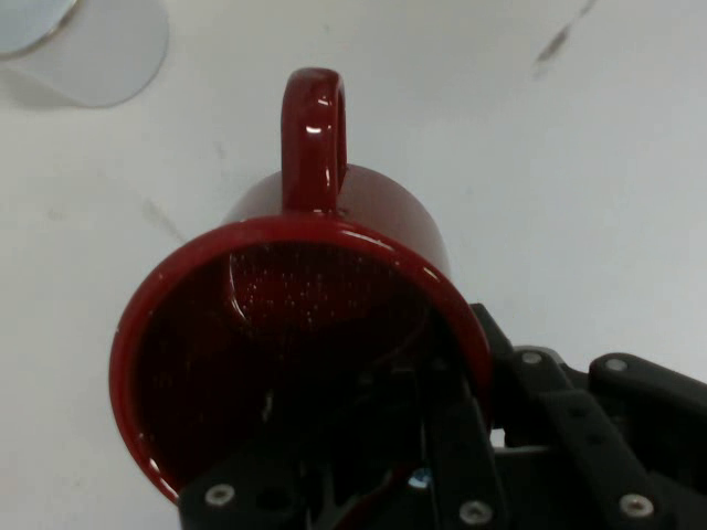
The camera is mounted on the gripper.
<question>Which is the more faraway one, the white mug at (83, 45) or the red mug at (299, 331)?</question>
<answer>white mug</answer>
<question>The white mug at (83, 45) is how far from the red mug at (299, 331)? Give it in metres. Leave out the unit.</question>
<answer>0.160</answer>
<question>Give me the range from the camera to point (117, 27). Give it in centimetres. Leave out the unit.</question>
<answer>29.9</answer>
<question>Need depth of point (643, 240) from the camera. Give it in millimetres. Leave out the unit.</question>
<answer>322</answer>
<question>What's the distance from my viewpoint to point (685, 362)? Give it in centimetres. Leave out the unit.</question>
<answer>31.2</answer>
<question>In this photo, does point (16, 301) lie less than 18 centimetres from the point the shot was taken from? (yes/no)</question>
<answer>No.</answer>
